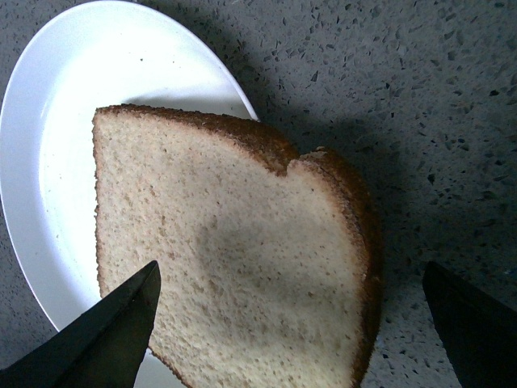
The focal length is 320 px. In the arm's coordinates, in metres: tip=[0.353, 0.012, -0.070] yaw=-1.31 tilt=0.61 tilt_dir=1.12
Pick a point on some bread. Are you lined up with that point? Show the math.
Bread: at (261, 234)
Spot straight below the gripper: (284, 270)
Gap right in the image ≈ -0.006 m
Gap up in the image ≈ 0.012 m
Image right, in the arm's axes = (cos(yaw), sin(yaw)) = (cos(-1.31), sin(-1.31)) = (0.258, -0.966)
Image up, in the arm's axes = (-sin(yaw), cos(yaw)) = (0.966, 0.258)
Move = gap right × image right + gap up × image up = -0.006 × (0.258, -0.966) + 0.012 × (0.966, 0.258) = (0.010, 0.009) m
Target = tip + move = (0.353, 0.012) + (0.010, 0.009) = (0.363, 0.021) m
Distance to move = √(0.010² + 0.009²) = 0.013 m
Lined up (within 0.02 m)? 0.013 < 0.02, so yes
